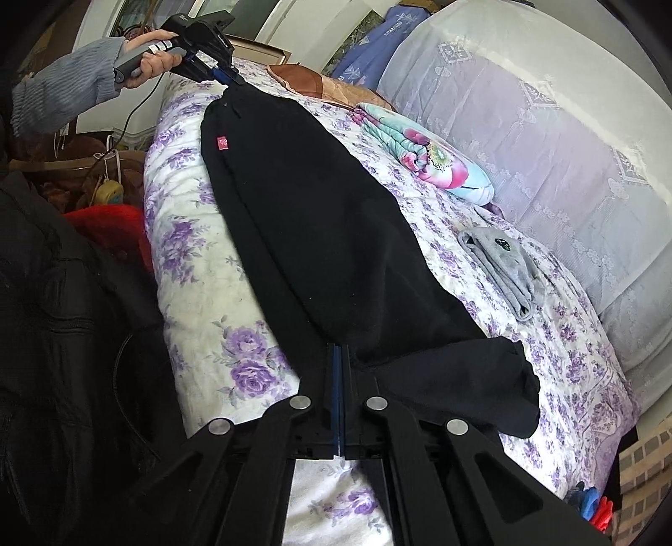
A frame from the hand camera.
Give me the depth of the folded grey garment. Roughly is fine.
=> About 18 inches.
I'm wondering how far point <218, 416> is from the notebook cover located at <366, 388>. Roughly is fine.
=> I don't see the notebook cover anywhere in the frame.
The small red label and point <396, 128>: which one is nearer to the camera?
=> The small red label.
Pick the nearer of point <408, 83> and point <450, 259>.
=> Point <450, 259>.
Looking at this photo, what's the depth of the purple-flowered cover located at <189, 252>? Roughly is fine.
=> About 6 inches.
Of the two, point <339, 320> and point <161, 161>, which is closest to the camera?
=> Point <339, 320>.
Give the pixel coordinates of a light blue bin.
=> I'd need a view that shows the light blue bin, and this one doesn't.
